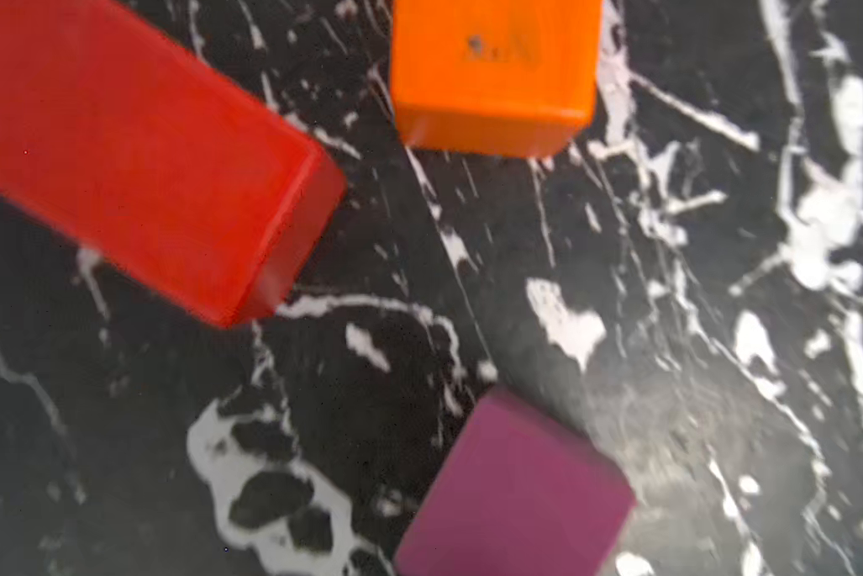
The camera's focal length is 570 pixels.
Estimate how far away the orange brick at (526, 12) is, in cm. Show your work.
Physical size: about 2.7 cm
Opposite edges: (395, 7), (600, 16)
Apparent size = sqrt((600 - 395)^2 + (16 - 7)^2) = 205 px
Distance from the camera = focal length * physical size / apparent size = 570 * 2.7 / 205 = 7.5 cm
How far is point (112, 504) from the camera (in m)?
0.108
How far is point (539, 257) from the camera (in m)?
0.110
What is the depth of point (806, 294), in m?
0.117
